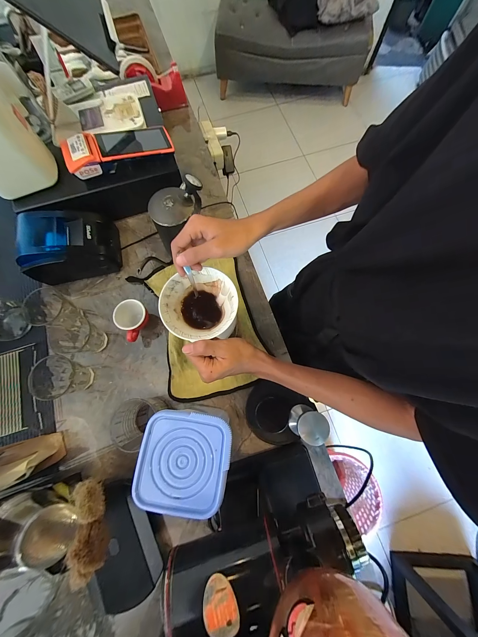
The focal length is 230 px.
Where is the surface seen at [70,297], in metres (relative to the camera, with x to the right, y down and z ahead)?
(-0.394, -0.050, 0.527)

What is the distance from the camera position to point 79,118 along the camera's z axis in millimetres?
519

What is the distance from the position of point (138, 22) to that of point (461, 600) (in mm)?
2599

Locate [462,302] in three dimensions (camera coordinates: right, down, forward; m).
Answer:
(0.174, -0.012, 0.176)

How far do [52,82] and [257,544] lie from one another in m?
1.009

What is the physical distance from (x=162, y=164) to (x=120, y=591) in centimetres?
79.0

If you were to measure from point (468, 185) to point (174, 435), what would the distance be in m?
0.361

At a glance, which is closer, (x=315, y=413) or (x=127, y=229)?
(x=315, y=413)

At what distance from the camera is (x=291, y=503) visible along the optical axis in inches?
16.06

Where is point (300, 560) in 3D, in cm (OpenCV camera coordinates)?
(6.2, 24.6, 22.9)

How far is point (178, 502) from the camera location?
0.254m

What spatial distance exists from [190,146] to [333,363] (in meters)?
0.700

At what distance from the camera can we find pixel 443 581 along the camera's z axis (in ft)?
3.429

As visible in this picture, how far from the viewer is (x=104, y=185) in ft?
1.614

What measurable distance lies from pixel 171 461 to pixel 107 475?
0.876 ft

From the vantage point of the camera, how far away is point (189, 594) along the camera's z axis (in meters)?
0.233

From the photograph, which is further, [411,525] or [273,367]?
[411,525]

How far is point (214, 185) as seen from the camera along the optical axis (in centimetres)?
62.1

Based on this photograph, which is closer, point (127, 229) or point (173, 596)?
point (173, 596)

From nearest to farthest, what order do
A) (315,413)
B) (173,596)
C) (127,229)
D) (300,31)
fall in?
(173,596), (315,413), (127,229), (300,31)

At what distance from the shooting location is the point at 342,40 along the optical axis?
1.607 m

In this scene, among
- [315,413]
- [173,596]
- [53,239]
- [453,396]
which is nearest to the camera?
[453,396]

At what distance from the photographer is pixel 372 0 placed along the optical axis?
1549 millimetres
